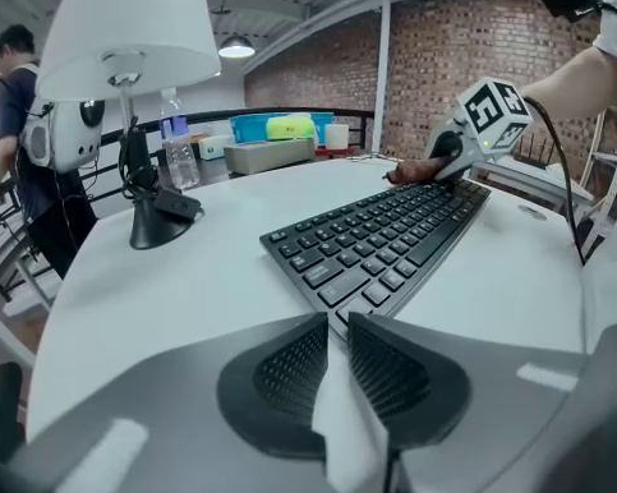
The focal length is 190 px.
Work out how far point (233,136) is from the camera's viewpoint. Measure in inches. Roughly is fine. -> about 28 in
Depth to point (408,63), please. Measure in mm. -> about 1316 mm
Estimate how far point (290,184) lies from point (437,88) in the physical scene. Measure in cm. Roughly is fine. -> about 209 cm
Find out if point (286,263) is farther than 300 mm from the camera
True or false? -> false
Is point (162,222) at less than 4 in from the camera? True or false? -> false
